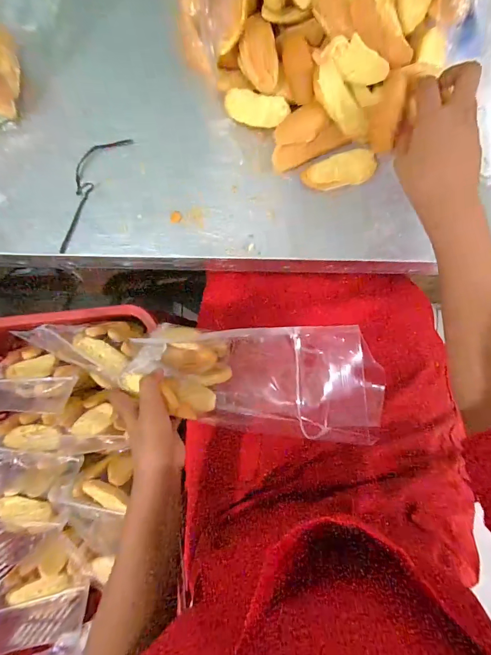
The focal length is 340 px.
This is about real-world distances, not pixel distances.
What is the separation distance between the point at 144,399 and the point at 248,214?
0.261 m

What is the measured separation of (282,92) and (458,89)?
0.194 metres

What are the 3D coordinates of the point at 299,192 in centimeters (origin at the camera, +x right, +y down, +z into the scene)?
(6.9, -17.0, 43.3)

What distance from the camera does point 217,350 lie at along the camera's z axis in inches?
17.85

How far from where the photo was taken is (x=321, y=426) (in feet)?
1.305

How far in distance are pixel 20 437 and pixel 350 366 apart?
527 mm

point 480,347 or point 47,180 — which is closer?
point 480,347

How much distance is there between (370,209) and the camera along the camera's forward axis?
428 mm

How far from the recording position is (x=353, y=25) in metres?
0.378

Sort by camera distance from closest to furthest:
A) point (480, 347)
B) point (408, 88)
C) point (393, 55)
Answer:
point (480, 347), point (408, 88), point (393, 55)

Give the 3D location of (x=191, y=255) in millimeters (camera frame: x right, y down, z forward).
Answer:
(-71, -94, 447)

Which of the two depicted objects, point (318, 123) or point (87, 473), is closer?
point (318, 123)

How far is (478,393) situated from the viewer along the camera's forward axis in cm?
31.2

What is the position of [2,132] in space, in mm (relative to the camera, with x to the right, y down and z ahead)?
(-338, -272, 477)

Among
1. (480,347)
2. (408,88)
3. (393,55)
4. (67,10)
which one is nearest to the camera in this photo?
(480,347)

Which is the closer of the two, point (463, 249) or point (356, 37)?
point (463, 249)

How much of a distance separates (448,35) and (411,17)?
4.7 cm

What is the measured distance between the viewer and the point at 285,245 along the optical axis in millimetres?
444

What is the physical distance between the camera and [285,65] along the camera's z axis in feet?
1.357

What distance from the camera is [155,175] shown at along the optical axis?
456mm

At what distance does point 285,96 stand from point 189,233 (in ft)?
0.665

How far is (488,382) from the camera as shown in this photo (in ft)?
1.008

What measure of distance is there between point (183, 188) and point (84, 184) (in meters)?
0.137
